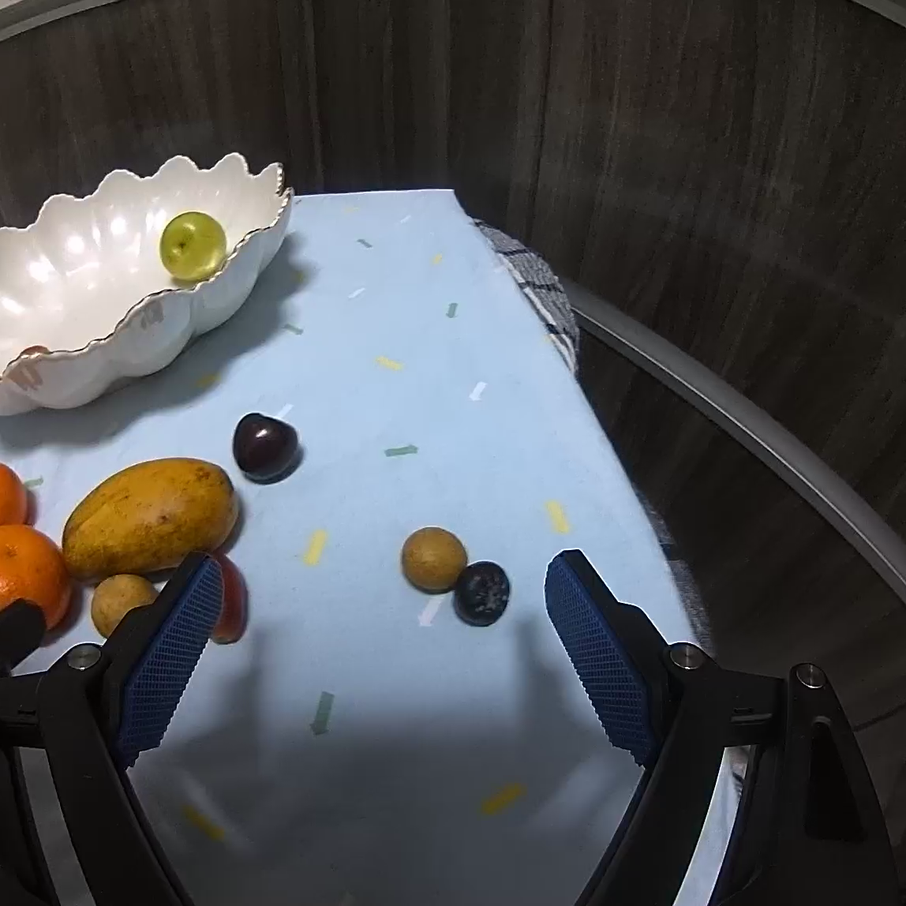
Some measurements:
depth to the small tan round fruit located at column 435, row 555 - 158 mm.
the small tan round fruit located at column 435, row 555 breadth - 21 mm.
the dark cherry located at column 263, row 444 depth value - 194 mm.
width of the dark cherry located at column 263, row 444 - 28 mm.
